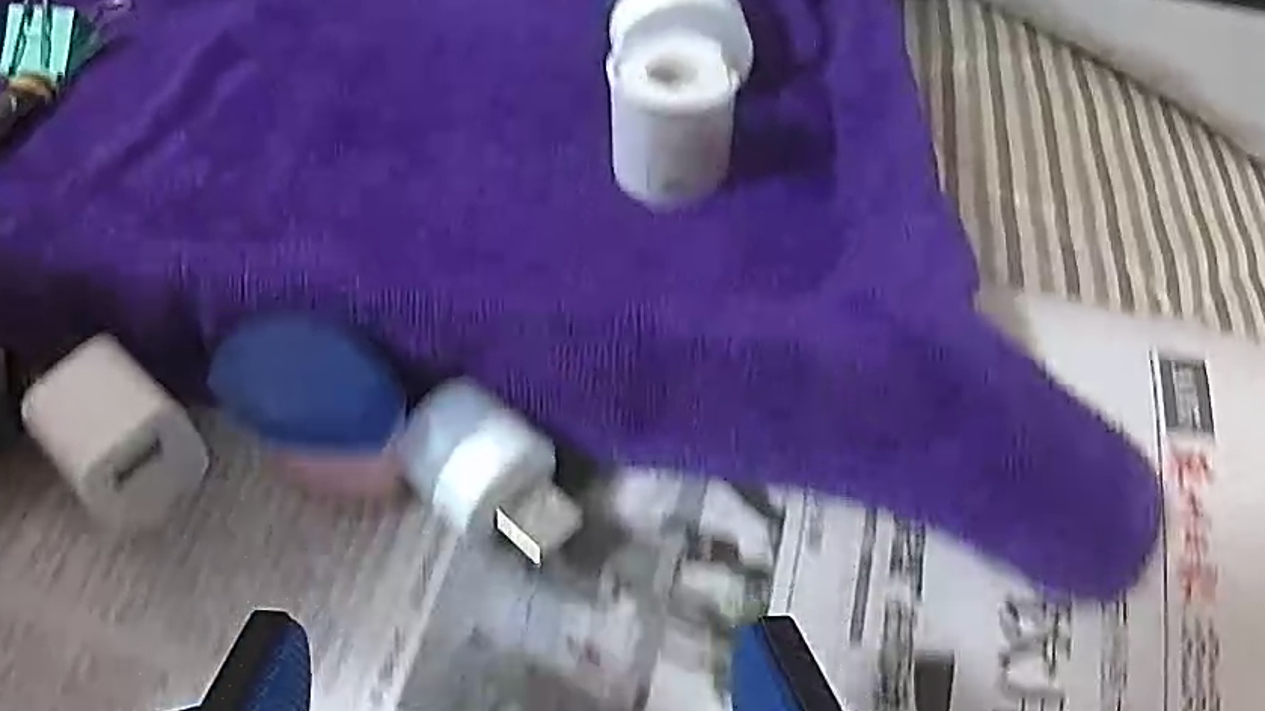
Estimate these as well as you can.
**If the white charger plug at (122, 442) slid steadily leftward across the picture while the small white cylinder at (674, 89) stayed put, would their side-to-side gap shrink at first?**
No.

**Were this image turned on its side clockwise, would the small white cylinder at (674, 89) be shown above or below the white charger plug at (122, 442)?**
Below.

